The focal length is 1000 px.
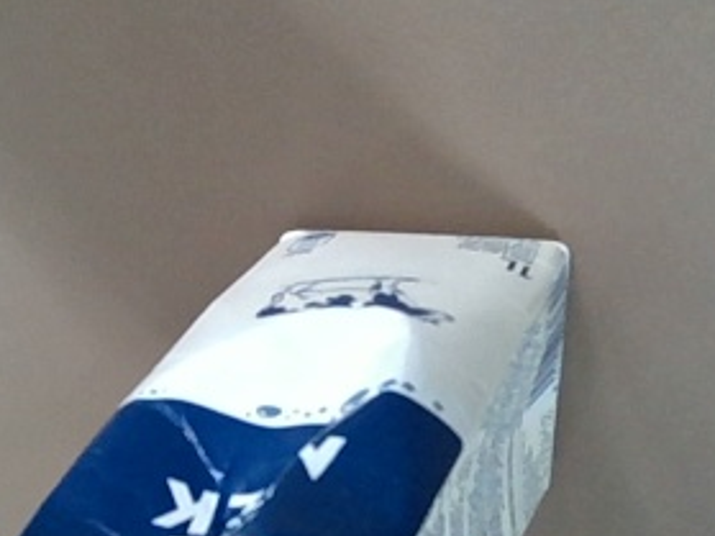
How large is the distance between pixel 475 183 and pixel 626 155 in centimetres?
3.6

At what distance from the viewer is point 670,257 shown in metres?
0.248

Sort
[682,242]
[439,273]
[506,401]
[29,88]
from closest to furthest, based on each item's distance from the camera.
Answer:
[506,401] < [439,273] < [682,242] < [29,88]

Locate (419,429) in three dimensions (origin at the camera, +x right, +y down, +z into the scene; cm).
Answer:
(1.0, 2.6, 16.0)

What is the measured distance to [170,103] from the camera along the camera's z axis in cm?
27.0

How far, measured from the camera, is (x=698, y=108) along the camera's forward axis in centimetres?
23.6

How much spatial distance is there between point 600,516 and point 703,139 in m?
0.105

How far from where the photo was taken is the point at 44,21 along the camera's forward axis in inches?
10.72

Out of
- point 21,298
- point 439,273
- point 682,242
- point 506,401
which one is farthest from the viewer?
point 21,298

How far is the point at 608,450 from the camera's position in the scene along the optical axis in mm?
267

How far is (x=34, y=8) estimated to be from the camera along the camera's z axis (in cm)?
27.2

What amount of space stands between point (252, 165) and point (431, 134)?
49 millimetres

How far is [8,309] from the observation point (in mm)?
306

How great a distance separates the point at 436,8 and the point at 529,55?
0.024 m

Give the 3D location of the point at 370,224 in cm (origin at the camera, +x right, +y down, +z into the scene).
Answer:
(0.3, -1.1, 26.6)

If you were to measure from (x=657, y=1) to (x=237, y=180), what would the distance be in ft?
0.365

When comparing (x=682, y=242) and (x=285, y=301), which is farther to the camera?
(x=682, y=242)

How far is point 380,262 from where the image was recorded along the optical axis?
224mm

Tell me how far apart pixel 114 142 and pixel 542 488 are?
0.151m

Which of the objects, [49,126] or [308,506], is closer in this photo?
[308,506]

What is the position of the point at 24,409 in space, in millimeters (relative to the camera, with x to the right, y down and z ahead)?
(-110, 46, 318)

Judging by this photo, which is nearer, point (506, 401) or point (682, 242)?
point (506, 401)

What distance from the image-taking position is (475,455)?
0.568 feet
